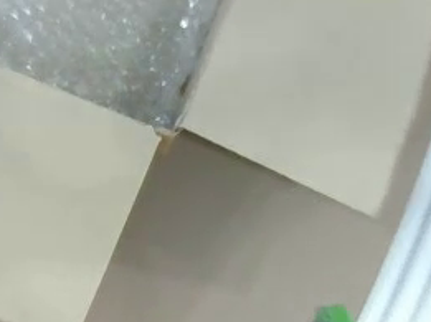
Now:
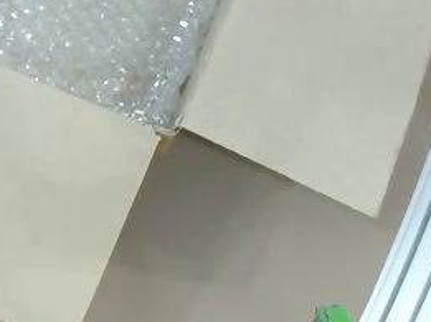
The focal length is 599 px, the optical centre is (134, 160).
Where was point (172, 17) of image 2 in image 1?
[173, 18]
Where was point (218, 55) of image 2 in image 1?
[220, 56]
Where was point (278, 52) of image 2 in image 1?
[279, 53]
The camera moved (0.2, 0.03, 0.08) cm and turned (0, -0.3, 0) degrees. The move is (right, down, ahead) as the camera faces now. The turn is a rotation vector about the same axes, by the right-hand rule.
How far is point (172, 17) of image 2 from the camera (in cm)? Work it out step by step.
Match in image 1: (173, 18)
Lens distortion: small
Corrected for the turn = (173, 18) rotated by (0, 0.3, 0) degrees = (176, 18)
Parallax in x = 176 - 172 = 4 px, too small to triangulate
Depth ≈ 38.2 cm
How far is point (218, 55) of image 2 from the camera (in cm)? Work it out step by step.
Match in image 1: (220, 56)
Lens distortion: small
Corrected for the turn = (220, 56) rotated by (0, 0.3, 0) degrees = (223, 56)
Parallax in x = 223 - 218 = 5 px, too small to triangulate
Depth ≈ 28.2 cm
